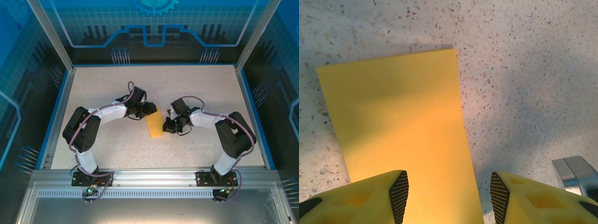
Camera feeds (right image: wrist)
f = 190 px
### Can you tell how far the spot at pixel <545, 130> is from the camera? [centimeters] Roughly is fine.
27 centimeters

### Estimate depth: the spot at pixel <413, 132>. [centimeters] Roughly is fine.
14 centimeters

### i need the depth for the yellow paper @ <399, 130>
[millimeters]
134 millimeters

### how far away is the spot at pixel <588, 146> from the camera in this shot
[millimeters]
395 millimeters

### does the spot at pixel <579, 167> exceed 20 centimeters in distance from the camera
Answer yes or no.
no

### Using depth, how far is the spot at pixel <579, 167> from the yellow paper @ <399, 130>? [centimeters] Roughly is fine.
14 centimeters

